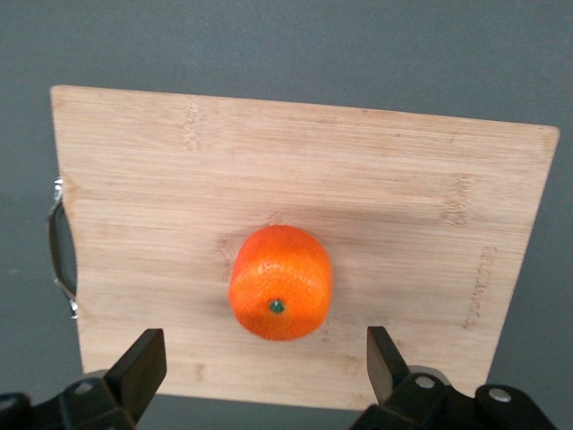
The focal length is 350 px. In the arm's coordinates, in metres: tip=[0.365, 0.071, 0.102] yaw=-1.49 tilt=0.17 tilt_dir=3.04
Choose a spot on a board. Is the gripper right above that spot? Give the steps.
Board: at (418, 203)
Going straight down, the gripper lands at: (273, 309)
Offset right in the image: about 0.096 m
Offset up in the image: about 0.050 m
Image right, in the arm's axes = (cos(yaw), sin(yaw)) = (cos(-1.49), sin(-1.49)) = (0.081, -0.997)
Image up, in the arm's axes = (-sin(yaw), cos(yaw)) = (0.997, 0.081)
Move = offset right * image right + offset up * image up = 0.096 * (0.081, -0.997) + 0.050 * (0.997, 0.081) = (0.058, -0.092) m
Target = tip + move = (0.365, 0.071) + (0.058, -0.092) = (0.423, -0.021) m
Distance to move = sqrt(0.058^2 + (-0.092)^2) = 0.109 m
Lined up (within 0.02 m)? 0.109 >= 0.02, so no
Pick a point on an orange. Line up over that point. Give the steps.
Orange: at (281, 279)
Going straight down, the gripper lands at: (273, 309)
Offset right in the image: about 0.006 m
Offset up in the image: about 0.019 m
Image right, in the arm's axes = (cos(yaw), sin(yaw)) = (cos(-1.49), sin(-1.49)) = (0.081, -0.997)
Image up, in the arm's axes = (-sin(yaw), cos(yaw)) = (0.997, 0.081)
Move = offset right * image right + offset up * image up = 0.006 * (0.081, -0.997) + 0.019 * (0.997, 0.081) = (0.019, -0.004) m
Target = tip + move = (0.365, 0.071) + (0.019, -0.004) = (0.384, 0.067) m
Distance to move = sqrt(0.019^2 + (-0.004)^2) = 0.019 m
Lined up already (within 0.02 m)? 0.019 < 0.02, so yes
